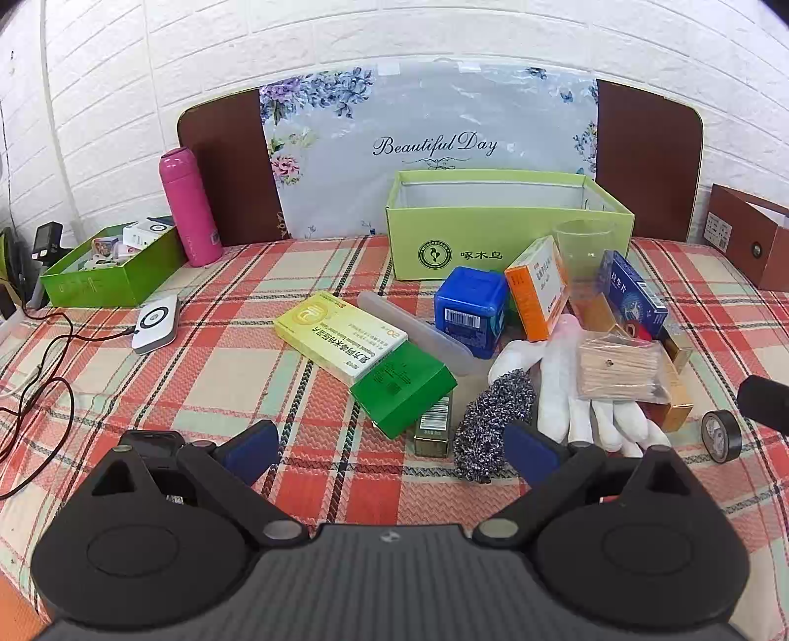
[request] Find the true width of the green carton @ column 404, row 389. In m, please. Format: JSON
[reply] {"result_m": 0.060}
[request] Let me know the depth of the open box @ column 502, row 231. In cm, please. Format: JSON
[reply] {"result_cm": 36.3}
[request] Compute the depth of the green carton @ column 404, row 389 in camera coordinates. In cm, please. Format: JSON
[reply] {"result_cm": 24.2}
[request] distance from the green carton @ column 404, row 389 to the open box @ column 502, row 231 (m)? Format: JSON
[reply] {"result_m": 0.218}
